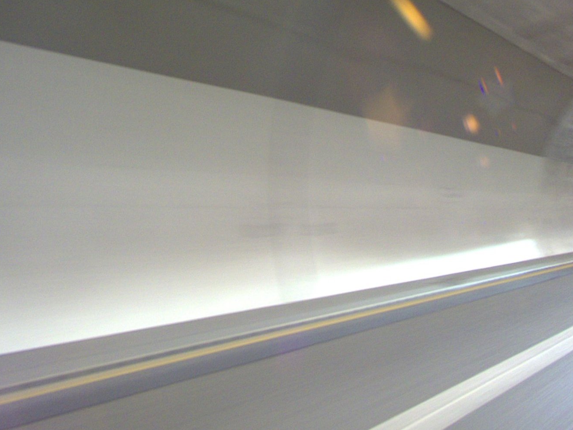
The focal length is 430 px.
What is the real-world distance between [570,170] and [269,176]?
12599 mm

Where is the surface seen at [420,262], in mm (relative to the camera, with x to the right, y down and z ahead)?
(2710, 916, 8598)

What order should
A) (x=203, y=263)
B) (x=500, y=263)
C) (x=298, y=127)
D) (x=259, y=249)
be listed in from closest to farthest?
(x=203, y=263) < (x=259, y=249) < (x=298, y=127) < (x=500, y=263)

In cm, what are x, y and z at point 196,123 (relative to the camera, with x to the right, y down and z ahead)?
(-119, -117, 573)

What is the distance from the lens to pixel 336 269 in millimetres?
7143

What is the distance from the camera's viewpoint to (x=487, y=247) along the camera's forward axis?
10434 millimetres

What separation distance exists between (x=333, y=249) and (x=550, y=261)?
24.2ft

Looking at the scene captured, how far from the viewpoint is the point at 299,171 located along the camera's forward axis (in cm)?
690

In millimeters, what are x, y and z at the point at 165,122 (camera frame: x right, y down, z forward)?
(-1527, -1130, 5515)

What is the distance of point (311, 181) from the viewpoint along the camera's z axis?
7087 millimetres

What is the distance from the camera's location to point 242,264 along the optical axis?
6.08 metres

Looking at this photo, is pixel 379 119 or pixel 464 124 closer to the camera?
pixel 379 119

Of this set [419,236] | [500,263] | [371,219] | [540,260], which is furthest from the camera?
[540,260]

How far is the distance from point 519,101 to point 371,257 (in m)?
6.09

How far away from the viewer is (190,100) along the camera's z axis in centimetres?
560

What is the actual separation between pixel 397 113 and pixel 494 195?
470 cm

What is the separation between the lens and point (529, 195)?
488 inches

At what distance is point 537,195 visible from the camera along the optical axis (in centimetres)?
1269

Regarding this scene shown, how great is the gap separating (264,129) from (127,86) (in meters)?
2.01

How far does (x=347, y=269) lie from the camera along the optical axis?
728 centimetres

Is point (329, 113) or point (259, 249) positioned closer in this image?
point (259, 249)

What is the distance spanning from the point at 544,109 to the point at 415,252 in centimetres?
632
